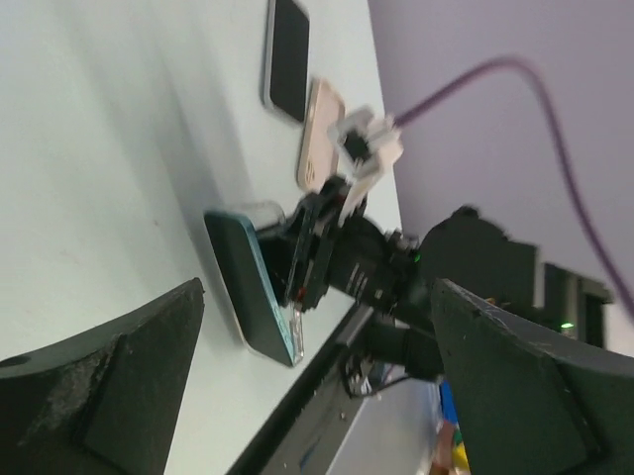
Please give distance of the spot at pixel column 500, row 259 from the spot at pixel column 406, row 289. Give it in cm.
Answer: 8.4 centimetres.
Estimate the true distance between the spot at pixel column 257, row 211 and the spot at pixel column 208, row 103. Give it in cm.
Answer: 11.4 centimetres.
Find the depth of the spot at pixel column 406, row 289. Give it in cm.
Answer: 28.4 centimetres.
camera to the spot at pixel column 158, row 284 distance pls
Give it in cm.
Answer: 29.9 centimetres.
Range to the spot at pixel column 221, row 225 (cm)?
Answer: 31.8 centimetres.
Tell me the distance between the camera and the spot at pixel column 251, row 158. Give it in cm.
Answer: 39.0 centimetres.
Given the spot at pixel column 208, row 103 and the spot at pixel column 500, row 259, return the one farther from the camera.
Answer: The spot at pixel column 208, row 103.
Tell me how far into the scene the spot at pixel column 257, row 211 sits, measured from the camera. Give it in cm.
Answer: 39.9 centimetres.
